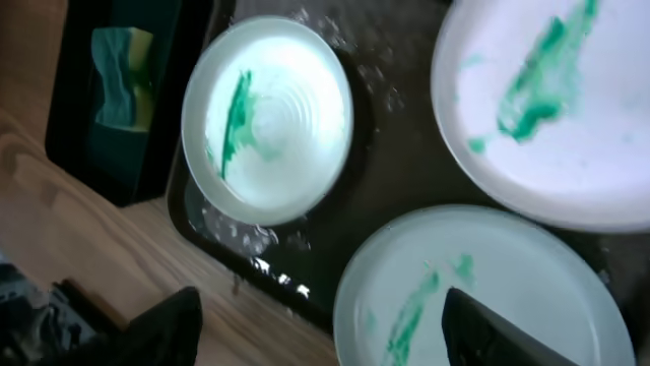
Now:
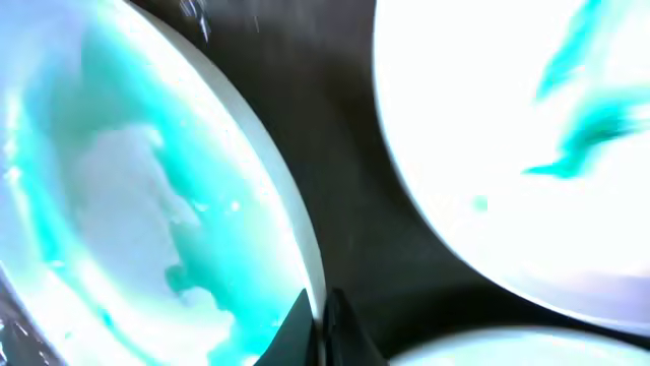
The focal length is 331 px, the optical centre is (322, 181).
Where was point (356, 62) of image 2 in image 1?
[429, 66]
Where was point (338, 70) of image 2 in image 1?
[419, 69]
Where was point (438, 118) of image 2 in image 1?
[461, 96]
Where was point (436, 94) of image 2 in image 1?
[463, 84]
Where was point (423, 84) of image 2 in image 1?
[457, 78]
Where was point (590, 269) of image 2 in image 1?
[531, 195]
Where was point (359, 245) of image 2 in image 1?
[406, 164]
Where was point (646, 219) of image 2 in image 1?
[568, 173]
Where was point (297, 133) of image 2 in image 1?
[389, 97]
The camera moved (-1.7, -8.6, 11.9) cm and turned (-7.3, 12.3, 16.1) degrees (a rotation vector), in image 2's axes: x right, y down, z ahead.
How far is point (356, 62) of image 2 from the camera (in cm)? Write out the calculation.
Match in image 1: (429, 66)
Lens distortion: small
Corrected for the turn = (429, 66) rotated by (7.3, -12.3, -16.1) degrees = (317, 5)
Parallax in y = 5 - 62 = -57 px
Pixels from centre = 5 - 181 = -176 px
Depth = (focal length * move down - pixels from centre * move ahead) / parallax = (331 * (-8.6) - (-176) * 11.9) / (-57) = (-2846.6 - (-2094.4)) / (-57) = -752.2 / (-57) = 13.2 cm
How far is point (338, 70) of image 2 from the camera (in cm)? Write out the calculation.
Match in image 1: (419, 69)
Lens distortion: small
Corrected for the turn = (419, 69) rotated by (7.3, -12.3, -16.1) degrees = (308, 10)
Parallax in y = 10 - 70 = -60 px
Pixels from centre = 10 - 181 = -171 px
Depth = (focal length * move down - pixels from centre * move ahead) / parallax = (331 * (-8.6) - (-171) * 11.9) / (-60) = (-2846.6 - (-2034.9)) / (-60) = -811.7 / (-60) = 13.5 cm
